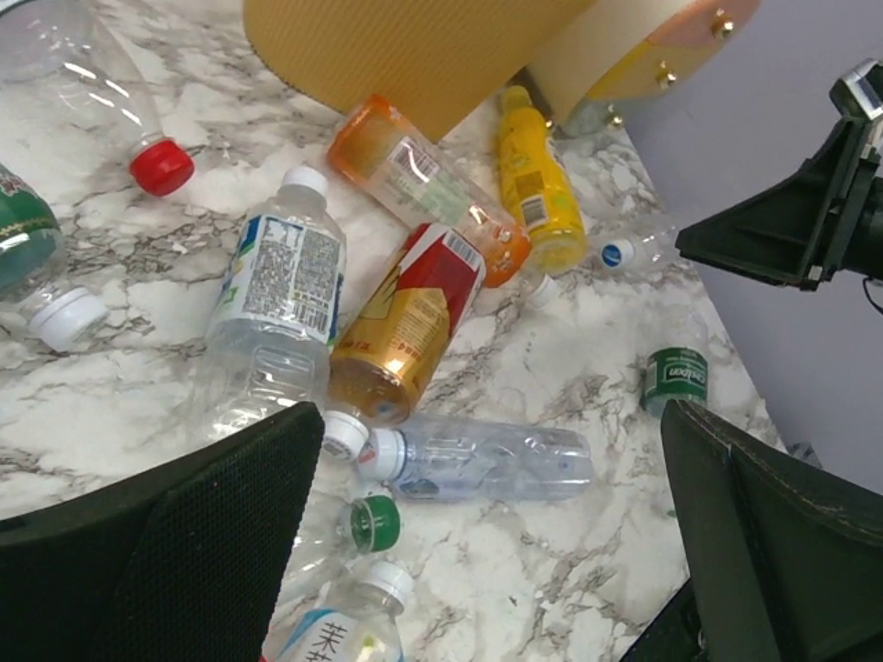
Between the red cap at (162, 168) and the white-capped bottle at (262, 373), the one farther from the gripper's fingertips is the red cap.
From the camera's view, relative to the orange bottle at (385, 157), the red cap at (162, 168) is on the left.
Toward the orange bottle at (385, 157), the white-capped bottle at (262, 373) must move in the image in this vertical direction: up.
